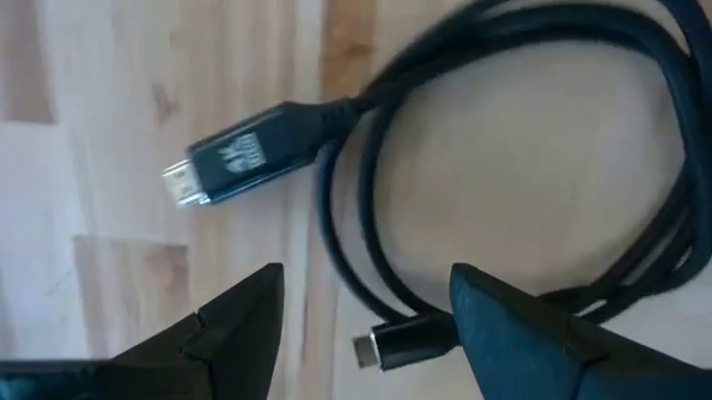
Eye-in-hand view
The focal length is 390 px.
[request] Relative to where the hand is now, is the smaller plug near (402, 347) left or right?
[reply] Right.
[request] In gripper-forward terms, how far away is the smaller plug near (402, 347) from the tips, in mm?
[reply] 17 mm.
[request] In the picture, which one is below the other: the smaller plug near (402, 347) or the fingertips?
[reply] The smaller plug near (402, 347).
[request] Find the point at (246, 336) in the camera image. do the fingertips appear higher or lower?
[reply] Higher.
